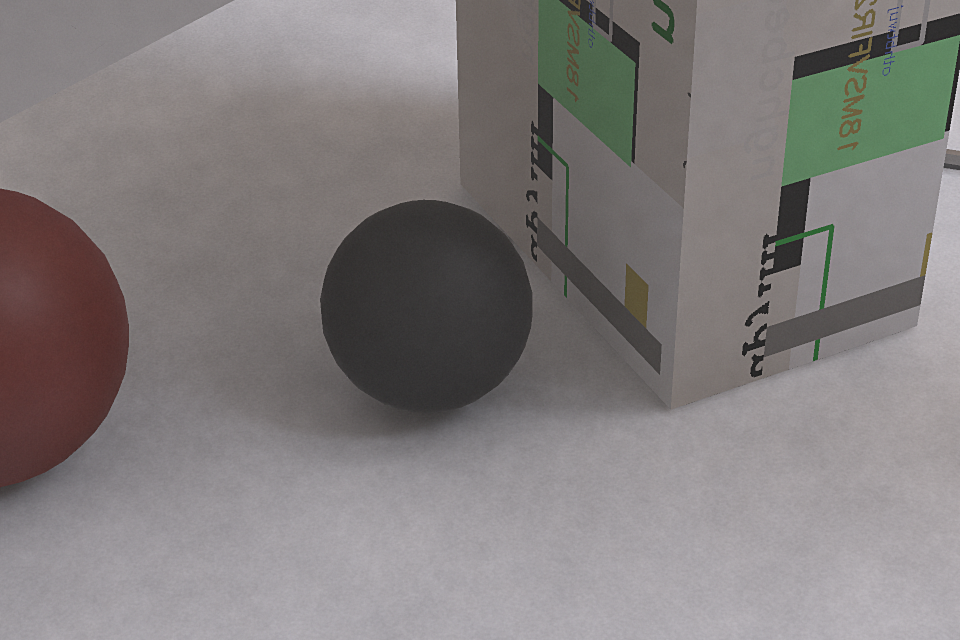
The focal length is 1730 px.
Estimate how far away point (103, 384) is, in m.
0.322
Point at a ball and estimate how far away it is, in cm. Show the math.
Pixel: (426, 306)
Edge pixels: (426, 200), (426, 412)
Size in the image = 412 - 200 = 212 px
True size ≈ 4.2 cm
Distance from the camera = focal length × true size / size in the image = 1730 × 4.2 / 212 = 34.3 cm
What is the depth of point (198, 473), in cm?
34.1
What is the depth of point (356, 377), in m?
0.340
